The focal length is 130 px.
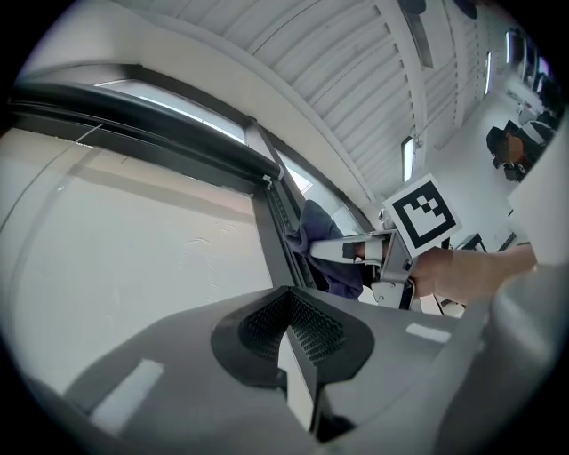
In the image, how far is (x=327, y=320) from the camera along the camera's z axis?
0.066 m

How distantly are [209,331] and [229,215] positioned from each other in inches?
9.89

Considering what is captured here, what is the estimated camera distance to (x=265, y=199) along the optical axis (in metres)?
0.316

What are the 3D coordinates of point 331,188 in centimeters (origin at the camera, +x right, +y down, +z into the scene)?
(59.1, -48.5, 170.4)

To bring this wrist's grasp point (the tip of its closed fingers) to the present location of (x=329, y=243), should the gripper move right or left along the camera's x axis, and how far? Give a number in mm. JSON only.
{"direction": "right", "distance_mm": 49}

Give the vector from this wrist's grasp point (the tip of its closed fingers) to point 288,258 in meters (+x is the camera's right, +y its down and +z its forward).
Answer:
(-0.005, 0.004, 0.119)

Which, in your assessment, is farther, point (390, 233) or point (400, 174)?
point (400, 174)

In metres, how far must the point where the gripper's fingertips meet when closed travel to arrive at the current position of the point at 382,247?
0.106

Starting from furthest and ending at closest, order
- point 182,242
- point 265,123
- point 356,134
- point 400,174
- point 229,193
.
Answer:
point 400,174
point 356,134
point 265,123
point 229,193
point 182,242

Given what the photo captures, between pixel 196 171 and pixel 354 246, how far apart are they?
318 millimetres

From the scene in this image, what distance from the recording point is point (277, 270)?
0.780 ft

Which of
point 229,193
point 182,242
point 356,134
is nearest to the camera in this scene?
point 182,242

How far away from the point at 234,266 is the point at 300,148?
1294 millimetres

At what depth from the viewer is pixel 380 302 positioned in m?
0.130

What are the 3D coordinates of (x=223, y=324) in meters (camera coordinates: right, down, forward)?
(-0.032, 0.051, 0.055)

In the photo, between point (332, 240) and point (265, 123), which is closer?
point (332, 240)

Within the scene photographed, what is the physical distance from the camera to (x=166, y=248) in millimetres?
151

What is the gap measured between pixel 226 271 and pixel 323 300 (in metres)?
0.168

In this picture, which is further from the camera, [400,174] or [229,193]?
[400,174]

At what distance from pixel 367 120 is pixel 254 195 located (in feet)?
6.316

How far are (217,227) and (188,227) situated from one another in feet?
0.175

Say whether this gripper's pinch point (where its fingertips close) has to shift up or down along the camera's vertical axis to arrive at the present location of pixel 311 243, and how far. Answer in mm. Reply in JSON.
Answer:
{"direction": "up", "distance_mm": 27}

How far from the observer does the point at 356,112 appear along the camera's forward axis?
3.900ft

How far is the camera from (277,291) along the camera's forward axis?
3.78 inches

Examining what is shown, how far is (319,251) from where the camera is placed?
0.184m

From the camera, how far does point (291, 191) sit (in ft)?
1.057

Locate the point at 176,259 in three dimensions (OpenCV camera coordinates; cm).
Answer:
(-15.4, 4.7, 15.3)
